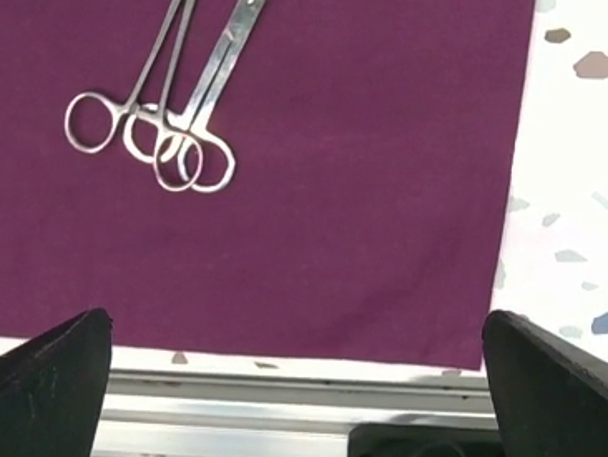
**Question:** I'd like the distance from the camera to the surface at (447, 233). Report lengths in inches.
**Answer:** 12.2 inches

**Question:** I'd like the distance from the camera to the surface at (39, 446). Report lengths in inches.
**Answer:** 4.2 inches

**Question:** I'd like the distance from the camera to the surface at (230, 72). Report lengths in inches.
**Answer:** 11.5 inches

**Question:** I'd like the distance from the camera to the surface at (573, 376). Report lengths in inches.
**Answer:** 4.0 inches

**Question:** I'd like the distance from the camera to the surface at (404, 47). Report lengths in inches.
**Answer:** 11.1 inches

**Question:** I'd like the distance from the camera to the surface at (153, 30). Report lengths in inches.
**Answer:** 11.4 inches

